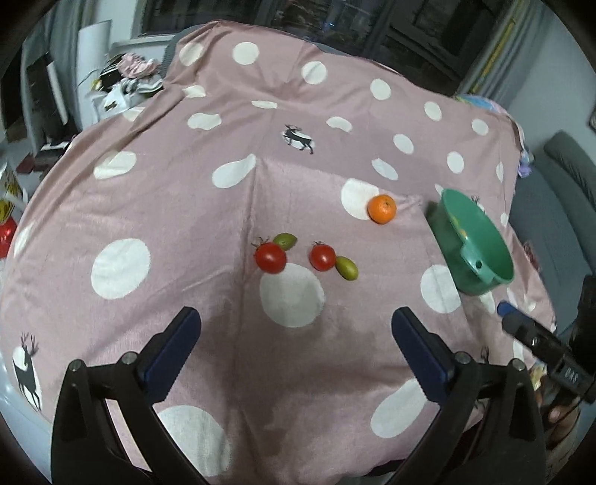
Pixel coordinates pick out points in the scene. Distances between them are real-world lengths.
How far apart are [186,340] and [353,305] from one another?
0.612ft

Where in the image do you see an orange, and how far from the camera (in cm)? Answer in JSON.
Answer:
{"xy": [382, 209], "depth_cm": 31.6}

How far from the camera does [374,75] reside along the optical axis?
0.508 meters

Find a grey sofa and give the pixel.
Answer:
(566, 193)

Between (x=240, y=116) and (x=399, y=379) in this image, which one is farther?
(x=240, y=116)

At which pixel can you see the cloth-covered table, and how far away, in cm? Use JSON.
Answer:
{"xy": [149, 193], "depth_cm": 23.5}

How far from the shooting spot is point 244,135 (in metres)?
0.363

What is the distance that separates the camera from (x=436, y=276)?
10.63 inches

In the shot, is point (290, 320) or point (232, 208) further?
point (232, 208)

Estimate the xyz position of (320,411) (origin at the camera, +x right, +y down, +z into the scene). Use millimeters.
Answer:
(17, 132, 145)

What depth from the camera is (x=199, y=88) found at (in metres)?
0.433

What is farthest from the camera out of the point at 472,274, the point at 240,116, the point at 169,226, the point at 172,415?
the point at 240,116

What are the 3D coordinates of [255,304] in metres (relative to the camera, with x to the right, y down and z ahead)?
(-0.039, 0.055, 0.201)

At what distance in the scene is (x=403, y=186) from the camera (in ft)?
1.461

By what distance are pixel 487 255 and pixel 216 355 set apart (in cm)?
50.5

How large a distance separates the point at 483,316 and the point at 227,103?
0.653 m

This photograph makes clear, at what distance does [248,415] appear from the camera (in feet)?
0.404

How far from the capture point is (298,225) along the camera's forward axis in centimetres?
28.0

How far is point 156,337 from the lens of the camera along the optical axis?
72mm

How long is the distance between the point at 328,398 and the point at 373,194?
292mm
